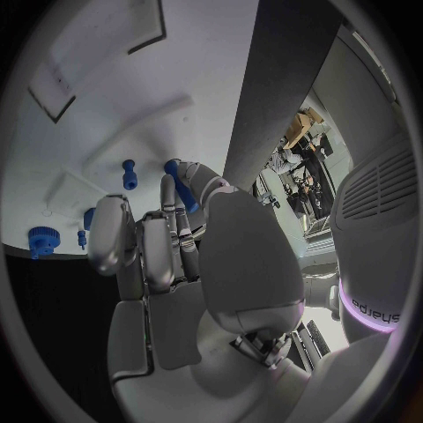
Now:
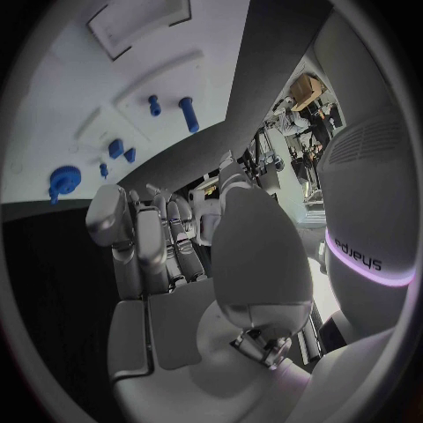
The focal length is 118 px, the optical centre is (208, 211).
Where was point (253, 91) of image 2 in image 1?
[253, 142]
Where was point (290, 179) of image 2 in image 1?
[288, 215]
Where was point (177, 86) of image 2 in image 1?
[159, 147]
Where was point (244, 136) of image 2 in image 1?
[242, 187]
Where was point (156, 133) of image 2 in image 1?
[140, 199]
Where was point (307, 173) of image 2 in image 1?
[303, 206]
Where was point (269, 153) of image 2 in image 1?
[265, 195]
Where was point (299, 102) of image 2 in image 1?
[290, 140]
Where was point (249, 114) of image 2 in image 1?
[248, 166]
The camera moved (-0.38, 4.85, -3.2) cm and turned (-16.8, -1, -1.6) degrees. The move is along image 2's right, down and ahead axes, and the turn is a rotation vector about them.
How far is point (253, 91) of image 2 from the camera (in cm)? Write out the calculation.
Match in image 1: (253, 142)
Lens distortion: too large to triangulate
Estimated depth: about 18.2 cm
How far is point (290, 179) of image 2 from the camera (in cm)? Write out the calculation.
Match in image 1: (288, 215)
Lens distortion: too large to triangulate
Estimated depth: about 286.1 cm
